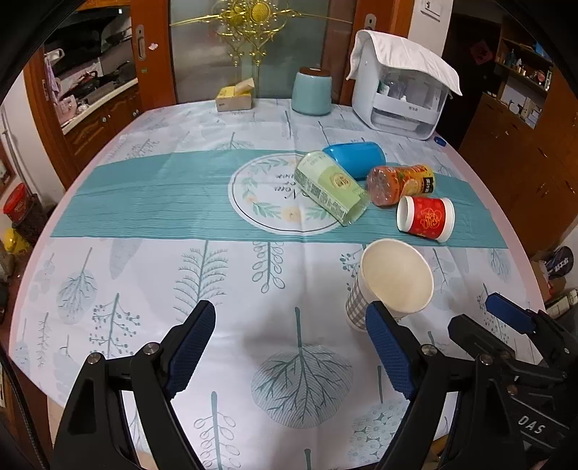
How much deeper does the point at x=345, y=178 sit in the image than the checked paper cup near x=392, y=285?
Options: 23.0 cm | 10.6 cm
10.6 cm

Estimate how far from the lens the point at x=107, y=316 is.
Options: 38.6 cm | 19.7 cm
19.7 cm

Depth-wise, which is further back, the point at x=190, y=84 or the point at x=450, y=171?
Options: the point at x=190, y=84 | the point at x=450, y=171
the point at x=190, y=84

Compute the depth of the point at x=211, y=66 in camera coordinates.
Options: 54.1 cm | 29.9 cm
54.1 cm

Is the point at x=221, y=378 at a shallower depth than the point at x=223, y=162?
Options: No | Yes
Yes

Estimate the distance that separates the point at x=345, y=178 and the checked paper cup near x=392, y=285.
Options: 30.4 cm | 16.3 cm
16.3 cm

